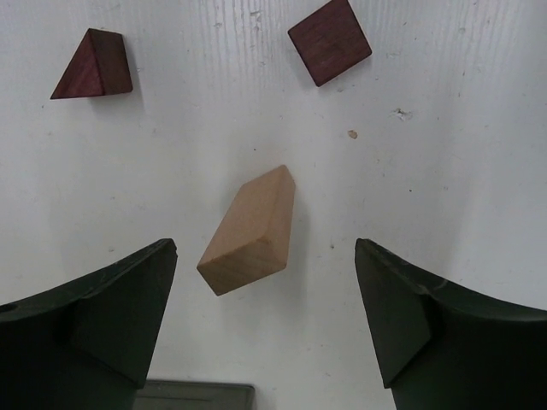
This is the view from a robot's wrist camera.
[request] If a detector's box for the dark cube located at column 329, row 41 landed squarely on the dark reddish wedge, is the box displaced to the right or left of where it belongs?
[reply] Left.
[request] From the camera's viewpoint, would 'go left of the dark cube located at column 329, row 41' be a good hint for finding the dark reddish wedge?
[reply] Yes.
